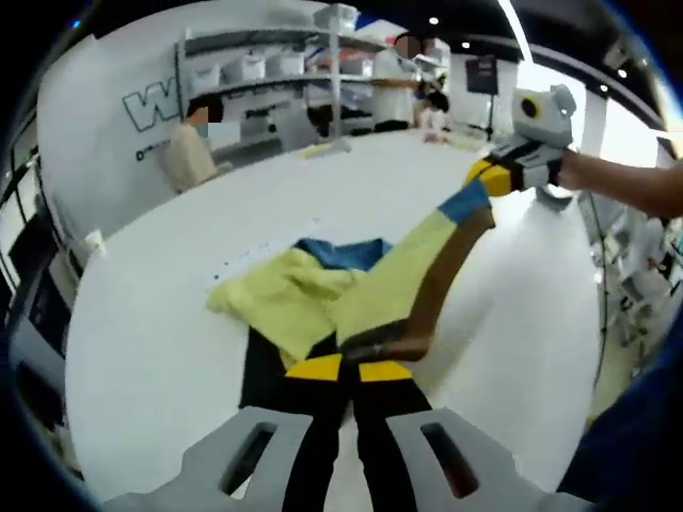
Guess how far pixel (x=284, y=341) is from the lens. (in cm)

24.1 cm

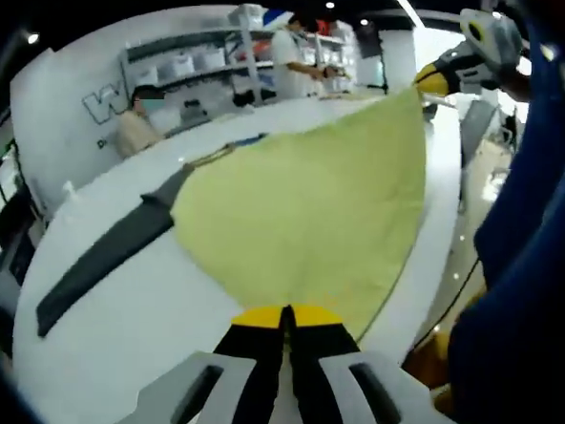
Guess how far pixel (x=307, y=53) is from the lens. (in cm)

278.3 cm

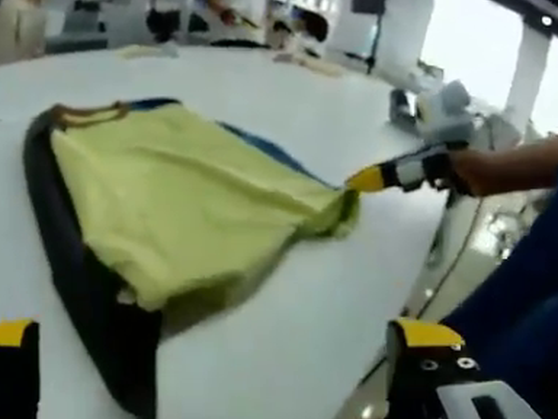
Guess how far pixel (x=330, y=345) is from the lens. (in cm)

22.5 cm

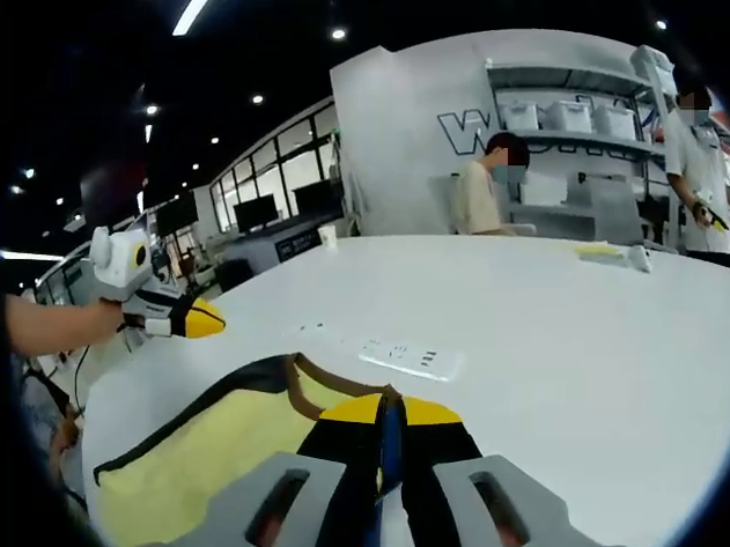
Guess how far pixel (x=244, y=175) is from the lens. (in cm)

471.1 cm

